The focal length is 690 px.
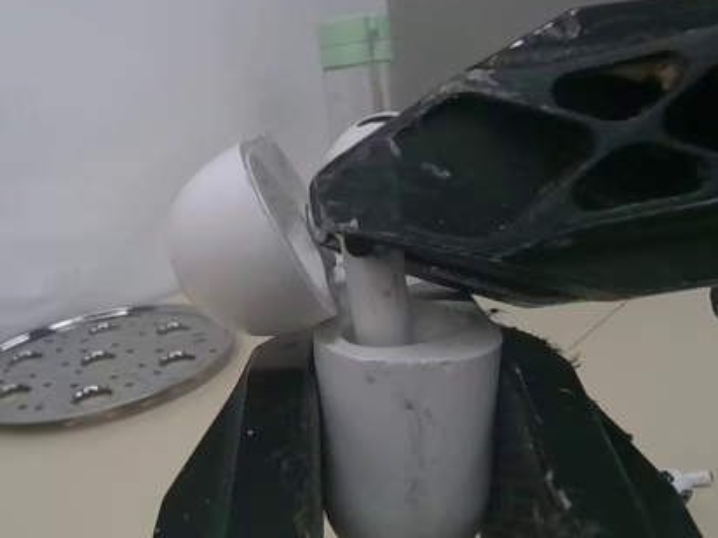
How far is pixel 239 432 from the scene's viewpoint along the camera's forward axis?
0.222 ft

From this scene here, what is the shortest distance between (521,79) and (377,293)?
2.6 centimetres

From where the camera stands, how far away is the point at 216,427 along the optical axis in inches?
2.77

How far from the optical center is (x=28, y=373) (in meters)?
0.553

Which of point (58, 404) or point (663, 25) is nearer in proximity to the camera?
point (663, 25)

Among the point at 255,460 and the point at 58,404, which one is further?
the point at 58,404

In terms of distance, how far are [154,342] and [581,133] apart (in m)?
0.556

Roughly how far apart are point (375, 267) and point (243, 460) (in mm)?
24

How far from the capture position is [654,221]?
6.2cm

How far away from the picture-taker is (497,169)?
66mm

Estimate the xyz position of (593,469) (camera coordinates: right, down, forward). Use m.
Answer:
(0.022, 0.019, 0.063)

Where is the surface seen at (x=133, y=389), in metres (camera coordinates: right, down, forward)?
(-0.168, 0.089, 0.496)

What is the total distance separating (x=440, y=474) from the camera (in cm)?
7.2

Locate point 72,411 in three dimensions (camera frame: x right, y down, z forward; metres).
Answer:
(-0.207, 0.103, 0.477)

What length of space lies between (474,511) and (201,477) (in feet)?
0.101

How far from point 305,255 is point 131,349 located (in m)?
0.537

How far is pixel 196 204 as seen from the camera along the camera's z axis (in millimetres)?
75

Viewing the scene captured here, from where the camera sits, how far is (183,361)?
54.4cm

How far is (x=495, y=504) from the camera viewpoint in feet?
0.246
